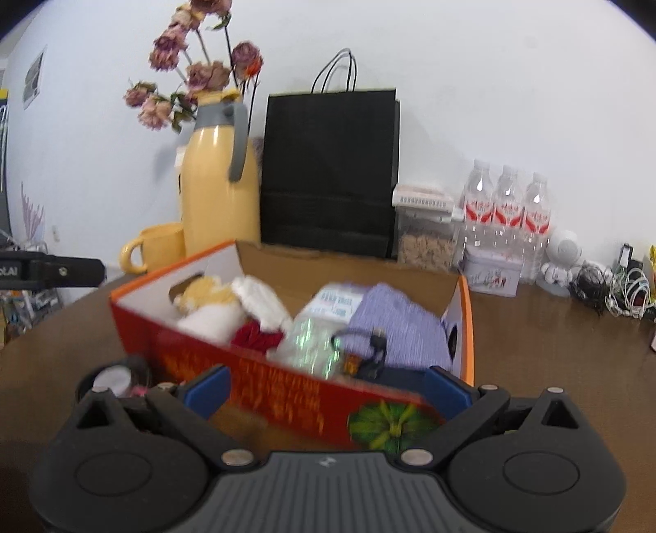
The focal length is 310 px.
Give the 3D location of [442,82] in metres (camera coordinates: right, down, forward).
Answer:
(0.228, -0.430, 0.471)

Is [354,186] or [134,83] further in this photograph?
[134,83]

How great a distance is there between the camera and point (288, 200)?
55.9cm

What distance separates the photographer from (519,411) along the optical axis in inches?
2.99

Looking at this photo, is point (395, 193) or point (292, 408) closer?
point (292, 408)

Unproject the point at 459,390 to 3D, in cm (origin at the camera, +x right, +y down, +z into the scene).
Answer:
(4.7, 3.4, 10.0)

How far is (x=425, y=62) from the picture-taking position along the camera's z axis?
461 millimetres

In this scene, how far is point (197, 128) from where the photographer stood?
41.8 cm

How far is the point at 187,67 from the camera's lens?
39.1 centimetres

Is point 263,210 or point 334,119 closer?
point 334,119

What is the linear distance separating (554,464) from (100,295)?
0.57 metres

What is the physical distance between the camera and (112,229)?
912 millimetres

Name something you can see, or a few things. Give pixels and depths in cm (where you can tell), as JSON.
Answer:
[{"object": "clear shiny packet", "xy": [312, 340]}, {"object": "purple cloth", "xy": [406, 324], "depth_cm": 28.0}, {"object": "red box", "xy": [287, 394], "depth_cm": 19.2}, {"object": "black paper bag", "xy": [330, 172], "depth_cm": 51.5}, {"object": "black cable", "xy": [369, 349]}, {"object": "brown wooden table", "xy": [533, 349], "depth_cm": 32.1}]

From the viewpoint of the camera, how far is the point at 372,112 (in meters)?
0.44

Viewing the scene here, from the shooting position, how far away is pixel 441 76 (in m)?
0.47

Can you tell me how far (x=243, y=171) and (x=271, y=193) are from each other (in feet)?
0.41

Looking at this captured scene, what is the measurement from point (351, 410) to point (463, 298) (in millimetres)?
175

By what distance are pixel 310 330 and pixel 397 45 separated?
1.989 ft
